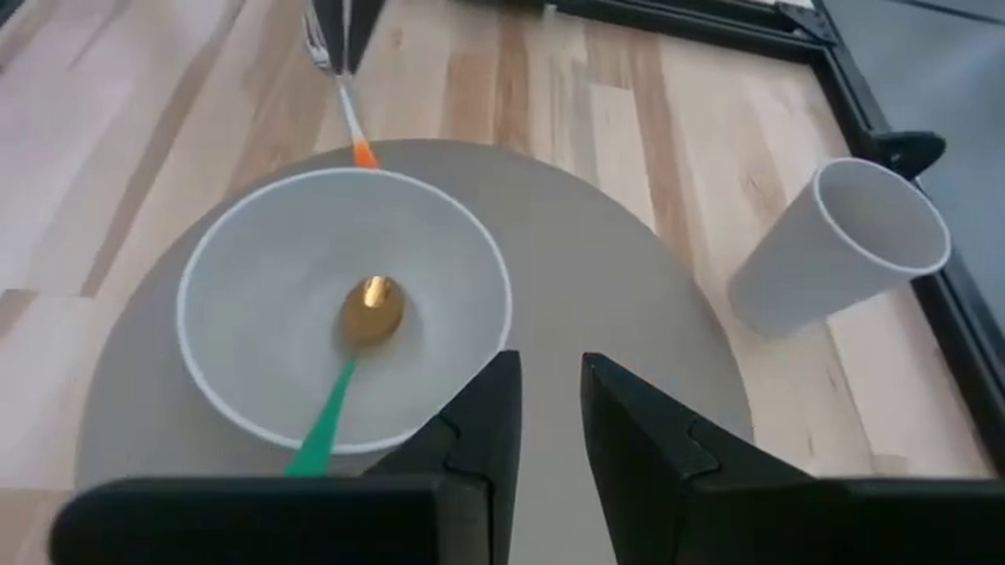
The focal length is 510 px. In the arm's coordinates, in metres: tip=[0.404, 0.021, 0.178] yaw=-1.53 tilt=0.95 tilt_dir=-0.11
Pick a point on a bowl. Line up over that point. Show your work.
Bowl: pixel (336, 226)
Where the gripper would land: (452, 512)
Gap right in the picture: about -0.079 m
Gap up in the picture: about 0.141 m
Picture right, in the arm's axes = (cos(yaw), sin(yaw)) = (cos(-1.53), sin(-1.53)) = (0.041, -0.999)
Picture up, in the arm's axes = (-sin(yaw), cos(yaw)) = (0.999, 0.041)
Move = gap right * picture right + gap up * picture up = -0.079 * (0.041, -0.999) + 0.141 * (0.999, 0.041) = (0.138, 0.085) m
Target = tip + move = (0.404, 0.021) + (0.138, 0.085) = (0.542, 0.106) m
Length of the move = sqrt(0.138^2 + 0.085^2) = 0.162 m
Already lined up (within 0.02 m)? 0.162 >= 0.02, so no
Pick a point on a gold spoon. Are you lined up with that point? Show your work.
Gold spoon: pixel (371, 313)
Where the gripper would land: (452, 512)
Gap right in the picture: about -0.054 m
Gap up in the picture: about 0.100 m
Picture right, in the arm's axes = (cos(yaw), sin(yaw)) = (cos(-1.53), sin(-1.53)) = (0.041, -0.999)
Picture up, in the arm's axes = (-sin(yaw), cos(yaw)) = (0.999, 0.041)
Move = gap right * picture right + gap up * picture up = -0.054 * (0.041, -0.999) + 0.100 * (0.999, 0.041) = (0.098, 0.058) m
Target = tip + move = (0.404, 0.021) + (0.098, 0.058) = (0.502, 0.079) m
Length of the move = sqrt(0.098^2 + 0.058^2) = 0.114 m
Lined up (within 0.02 m)? 0.114 >= 0.02, so no
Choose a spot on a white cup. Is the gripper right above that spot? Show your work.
White cup: pixel (828, 245)
Where the gripper would land: (452, 512)
Gap right in the picture: about 0.189 m
Gap up in the picture: about 0.127 m
Picture right, in the arm's axes = (cos(yaw), sin(yaw)) = (cos(-1.53), sin(-1.53)) = (0.041, -0.999)
Picture up, in the arm's axes = (-sin(yaw), cos(yaw)) = (0.999, 0.041)
Move = gap right * picture right + gap up * picture up = 0.189 * (0.041, -0.999) + 0.127 * (0.999, 0.041) = (0.135, -0.184) m
Target = tip + move = (0.404, 0.021) + (0.135, -0.184) = (0.539, -0.163) m
Length of the move = sqrt(0.135^2 + (-0.184)^2) = 0.228 m
Lined up (within 0.02 m)? 0.228 >= 0.02, so no
